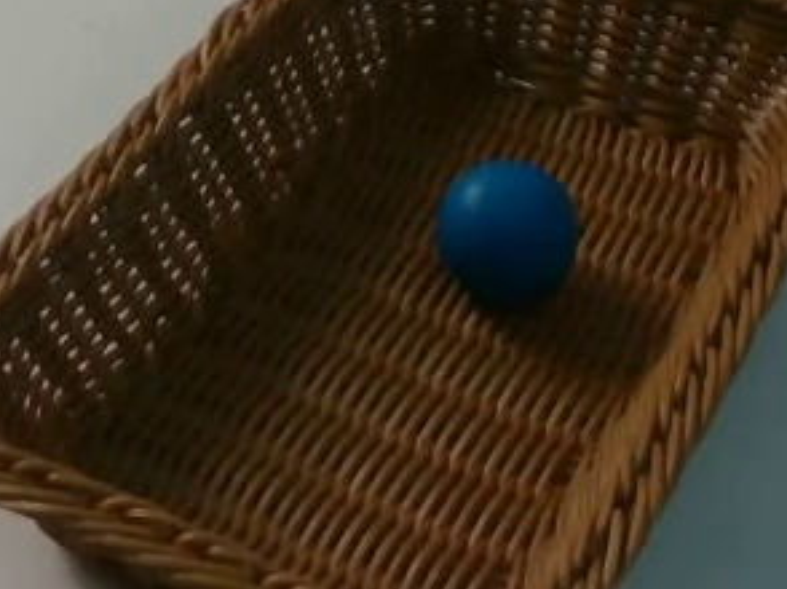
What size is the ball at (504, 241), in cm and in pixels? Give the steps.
Physical size ≈ 4.7 cm
Opposite edges: (489, 305), (525, 162)
Apparent size = sqrt((525 - 489)^2 + (305 - 162)^2) = 147 px
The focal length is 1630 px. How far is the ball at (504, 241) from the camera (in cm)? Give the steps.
Depth = focal length * physical size / apparent size = 1630 * 4.7 / 147 = 52.1 cm
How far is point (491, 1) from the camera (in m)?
0.60
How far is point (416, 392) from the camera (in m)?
0.51
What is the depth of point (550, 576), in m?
0.40
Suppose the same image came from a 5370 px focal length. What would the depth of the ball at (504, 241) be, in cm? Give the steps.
Depth = focal length * physical size / apparent size = 5370 * 4.7 / 147 = 171.7 cm
